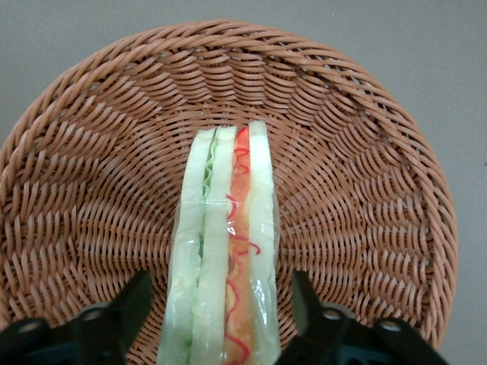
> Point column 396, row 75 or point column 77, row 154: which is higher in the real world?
Point column 77, row 154.
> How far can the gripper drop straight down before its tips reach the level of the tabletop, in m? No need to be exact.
0.07 m.
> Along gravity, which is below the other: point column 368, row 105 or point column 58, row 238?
Point column 58, row 238.
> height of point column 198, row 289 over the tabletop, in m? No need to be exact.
0.10 m.
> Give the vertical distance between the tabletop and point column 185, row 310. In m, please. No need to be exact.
0.11 m.
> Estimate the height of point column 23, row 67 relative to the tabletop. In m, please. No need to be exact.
0.00 m.
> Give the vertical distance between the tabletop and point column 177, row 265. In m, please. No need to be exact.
0.10 m.
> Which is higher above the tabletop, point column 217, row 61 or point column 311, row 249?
Point column 217, row 61.
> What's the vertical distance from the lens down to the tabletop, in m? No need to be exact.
0.23 m.
